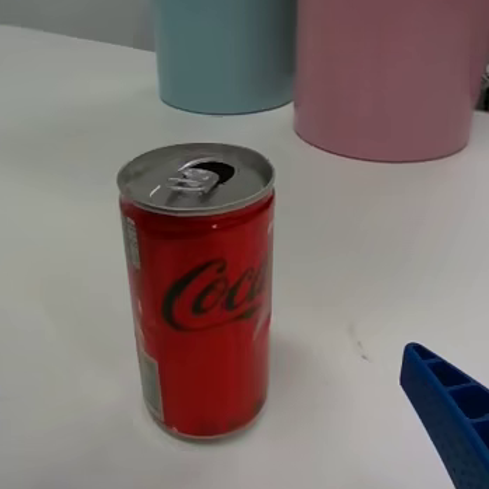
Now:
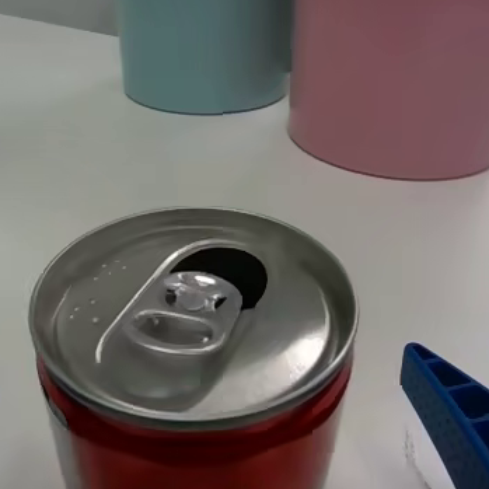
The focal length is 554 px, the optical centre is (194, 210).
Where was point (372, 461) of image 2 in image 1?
[330, 332]
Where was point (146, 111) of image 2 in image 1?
[178, 113]
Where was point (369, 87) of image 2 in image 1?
[353, 88]
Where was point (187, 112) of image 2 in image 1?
[212, 113]
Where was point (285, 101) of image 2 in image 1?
[291, 104]
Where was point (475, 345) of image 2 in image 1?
[417, 269]
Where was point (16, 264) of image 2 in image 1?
[82, 220]
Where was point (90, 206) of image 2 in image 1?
hidden
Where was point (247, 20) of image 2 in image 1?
[260, 37]
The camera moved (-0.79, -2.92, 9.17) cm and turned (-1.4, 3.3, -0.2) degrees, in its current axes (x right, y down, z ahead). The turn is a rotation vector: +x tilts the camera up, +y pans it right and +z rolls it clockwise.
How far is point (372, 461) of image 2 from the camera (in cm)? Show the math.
Match in image 1: (330, 332)
Lens distortion: small
Corrected for the turn = (330, 332) rotated by (1.4, -3.3, 0.2) degrees = (296, 317)
Shift in y = 317 - 461 = -144 px
Pixels from centre = 317 - 210 = 107 px
Depth = (focal length * move down - pixels from centre * move ahead) / shift = (554 * (-2.92) - 107 * 9.17) / (-144) = (-1617.68 - 981.19) / (-144) = -2598.87 / (-144) = 18.0 cm
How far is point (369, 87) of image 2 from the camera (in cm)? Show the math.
Match in image 1: (353, 88)
Lens distortion: small
Corrected for the turn = (353, 88) rotated by (1.4, -3.3, 0.2) degrees = (320, 76)
Shift in x = 320 - 369 = -49 px
Pixels from centre = 320 - 194 = 126 px
Depth = (focal length * move right - pixels from centre * move ahead) / shift = (554 * (-0.79) - 126 * 9.17) / (-49) = (-437.66 - 1155.42) / (-49) = -1593.08 / (-49) = 32.5 cm
